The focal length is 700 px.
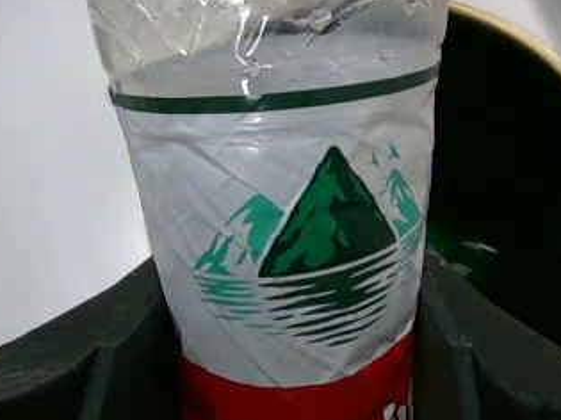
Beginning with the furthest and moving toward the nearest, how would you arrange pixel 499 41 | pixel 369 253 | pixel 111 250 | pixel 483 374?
pixel 111 250, pixel 499 41, pixel 369 253, pixel 483 374

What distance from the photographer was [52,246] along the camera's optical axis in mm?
565

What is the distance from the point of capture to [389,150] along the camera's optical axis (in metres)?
0.097

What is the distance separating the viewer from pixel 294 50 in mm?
90

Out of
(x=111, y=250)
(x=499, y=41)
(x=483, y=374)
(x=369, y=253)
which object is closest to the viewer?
(x=483, y=374)

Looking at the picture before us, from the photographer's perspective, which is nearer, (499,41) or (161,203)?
(161,203)

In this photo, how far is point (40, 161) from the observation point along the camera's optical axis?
59.8cm

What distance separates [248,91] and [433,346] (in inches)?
1.76

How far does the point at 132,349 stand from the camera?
3.73 inches

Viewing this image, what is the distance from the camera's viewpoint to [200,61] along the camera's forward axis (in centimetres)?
9.0

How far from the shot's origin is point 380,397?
11.0 cm

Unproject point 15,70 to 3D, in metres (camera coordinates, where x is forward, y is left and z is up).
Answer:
(0.640, 0.239, 0.127)

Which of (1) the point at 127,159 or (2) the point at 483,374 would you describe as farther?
(1) the point at 127,159

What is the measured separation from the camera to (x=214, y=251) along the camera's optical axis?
98 mm

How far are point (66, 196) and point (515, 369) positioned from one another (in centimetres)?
54.7

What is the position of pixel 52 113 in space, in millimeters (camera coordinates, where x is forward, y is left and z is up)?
(621, 199, 86)

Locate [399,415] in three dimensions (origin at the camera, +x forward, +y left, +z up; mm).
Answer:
(115, -20, -33)

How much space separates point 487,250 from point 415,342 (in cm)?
33.6

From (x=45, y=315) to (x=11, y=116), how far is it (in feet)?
0.612

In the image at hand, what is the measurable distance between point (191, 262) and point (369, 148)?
0.099 feet

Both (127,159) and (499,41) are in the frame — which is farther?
(127,159)

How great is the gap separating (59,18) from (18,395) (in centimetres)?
66.4

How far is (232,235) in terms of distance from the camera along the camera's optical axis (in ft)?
0.316
